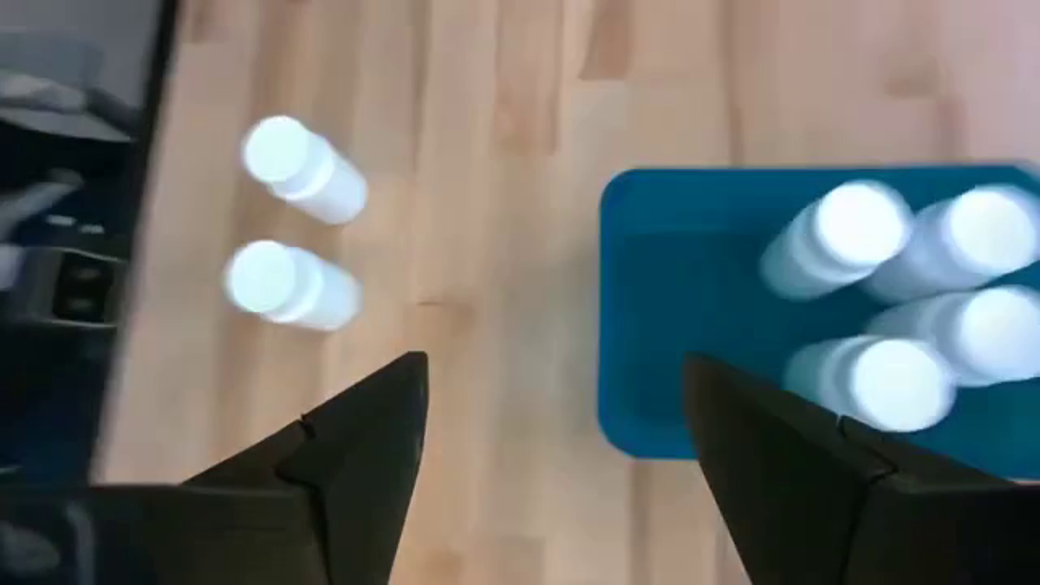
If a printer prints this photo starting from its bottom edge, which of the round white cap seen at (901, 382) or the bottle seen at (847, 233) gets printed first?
the round white cap

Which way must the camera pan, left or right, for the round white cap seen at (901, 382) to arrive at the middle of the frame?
right

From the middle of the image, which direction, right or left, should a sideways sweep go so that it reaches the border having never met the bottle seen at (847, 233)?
left

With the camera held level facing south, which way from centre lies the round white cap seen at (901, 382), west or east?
west

